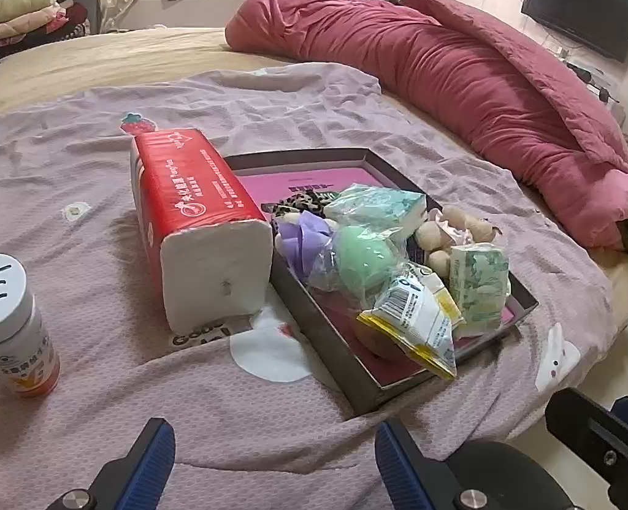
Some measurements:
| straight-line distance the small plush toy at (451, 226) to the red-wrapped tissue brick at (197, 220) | 22.4 cm |
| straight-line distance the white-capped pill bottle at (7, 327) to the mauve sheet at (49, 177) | 32.8 cm |
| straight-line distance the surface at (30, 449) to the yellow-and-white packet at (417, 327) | 26.0 cm |
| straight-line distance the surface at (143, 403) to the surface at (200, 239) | 11.1 cm |
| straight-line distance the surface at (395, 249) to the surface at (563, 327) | 27.2 cm |
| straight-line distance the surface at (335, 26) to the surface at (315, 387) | 110.4 cm |
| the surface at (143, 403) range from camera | 20.7 cm |
